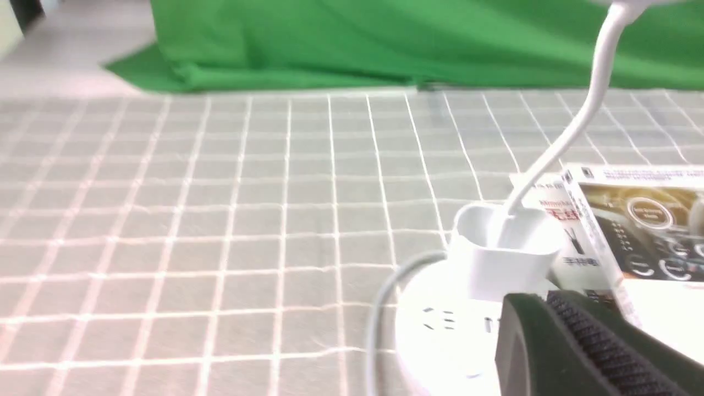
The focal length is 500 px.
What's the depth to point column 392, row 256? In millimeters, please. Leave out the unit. 425
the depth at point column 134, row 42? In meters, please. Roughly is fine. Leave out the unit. 0.71
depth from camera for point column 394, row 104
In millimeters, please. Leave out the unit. 603
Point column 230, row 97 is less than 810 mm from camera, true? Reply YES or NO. YES
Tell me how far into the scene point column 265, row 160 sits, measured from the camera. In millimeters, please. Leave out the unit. 520
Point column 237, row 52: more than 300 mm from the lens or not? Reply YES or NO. YES
